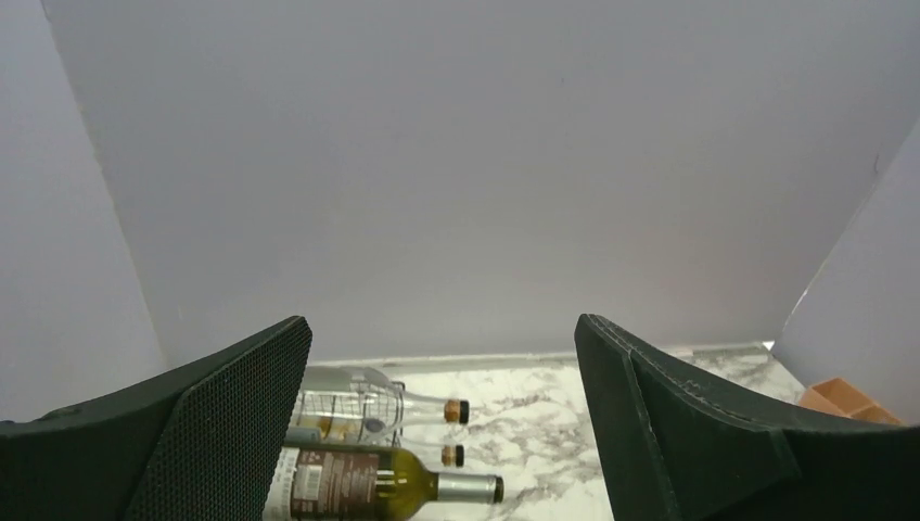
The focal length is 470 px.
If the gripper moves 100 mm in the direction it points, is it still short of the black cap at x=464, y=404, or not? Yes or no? yes
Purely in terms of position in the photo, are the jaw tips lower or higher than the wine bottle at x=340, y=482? higher
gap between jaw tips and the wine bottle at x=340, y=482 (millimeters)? 371 mm
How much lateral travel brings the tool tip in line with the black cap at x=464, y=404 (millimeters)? right 9 mm
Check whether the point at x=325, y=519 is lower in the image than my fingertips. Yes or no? yes
